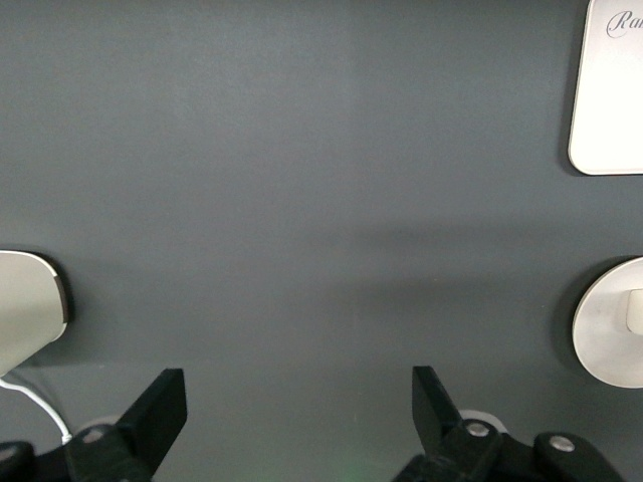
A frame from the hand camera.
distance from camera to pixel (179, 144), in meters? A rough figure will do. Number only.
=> 0.49
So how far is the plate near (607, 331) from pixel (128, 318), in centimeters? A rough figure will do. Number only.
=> 68
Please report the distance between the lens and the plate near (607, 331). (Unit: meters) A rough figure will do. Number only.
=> 0.54
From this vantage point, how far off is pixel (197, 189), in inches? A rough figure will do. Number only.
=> 20
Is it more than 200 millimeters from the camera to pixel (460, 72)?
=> Yes.
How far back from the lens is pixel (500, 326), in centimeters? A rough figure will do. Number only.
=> 55
